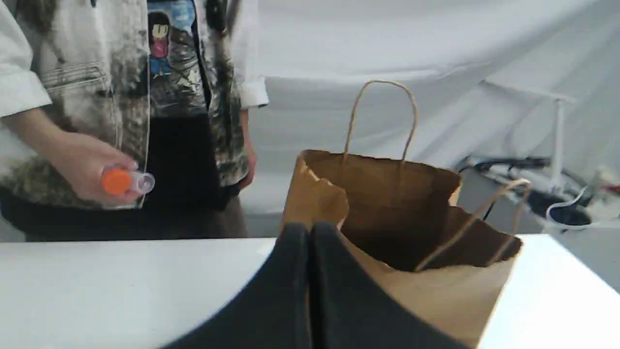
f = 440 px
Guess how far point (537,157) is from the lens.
Around 1722mm.
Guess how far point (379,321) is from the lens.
Around 69mm.
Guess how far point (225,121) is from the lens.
Around 711mm.
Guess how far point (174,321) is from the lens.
Around 506mm.
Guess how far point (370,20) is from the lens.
Around 1173mm.
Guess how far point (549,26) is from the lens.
Around 1356mm.
